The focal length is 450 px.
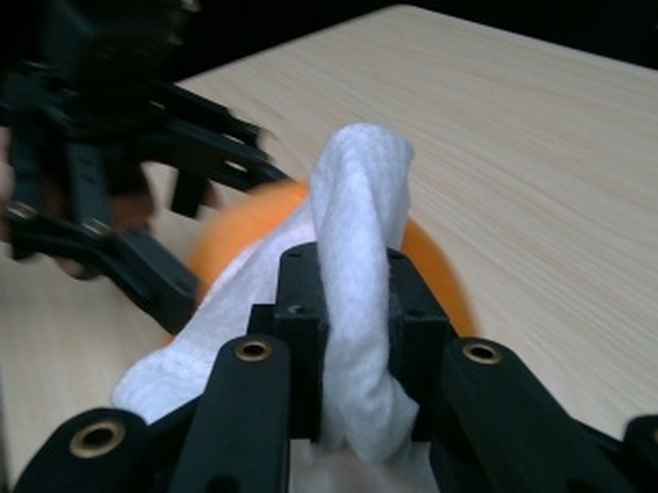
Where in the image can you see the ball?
(241, 229)

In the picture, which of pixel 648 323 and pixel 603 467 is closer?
pixel 603 467

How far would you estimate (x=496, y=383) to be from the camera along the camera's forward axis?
63 mm

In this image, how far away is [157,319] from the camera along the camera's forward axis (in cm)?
14.0

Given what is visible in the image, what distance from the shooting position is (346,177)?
92 millimetres

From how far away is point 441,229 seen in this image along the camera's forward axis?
313 millimetres

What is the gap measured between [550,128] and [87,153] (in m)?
0.37

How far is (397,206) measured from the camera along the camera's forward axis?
0.320 ft

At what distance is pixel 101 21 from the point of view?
6.00 inches

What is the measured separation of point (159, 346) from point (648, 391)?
254mm

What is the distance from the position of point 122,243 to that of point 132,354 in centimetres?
14.2

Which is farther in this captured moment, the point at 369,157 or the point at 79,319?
the point at 79,319

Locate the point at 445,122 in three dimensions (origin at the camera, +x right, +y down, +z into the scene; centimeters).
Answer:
(10.4, -11.3, 41.3)

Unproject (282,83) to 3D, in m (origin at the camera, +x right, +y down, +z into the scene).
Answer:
(-0.053, -0.186, 0.505)

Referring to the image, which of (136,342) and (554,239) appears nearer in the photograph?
(136,342)

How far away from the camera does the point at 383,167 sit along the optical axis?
0.09 m

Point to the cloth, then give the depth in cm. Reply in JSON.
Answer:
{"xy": [358, 298], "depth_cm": 8.0}

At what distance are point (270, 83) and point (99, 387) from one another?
38.3 cm

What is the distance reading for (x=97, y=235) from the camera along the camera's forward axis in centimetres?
13.7
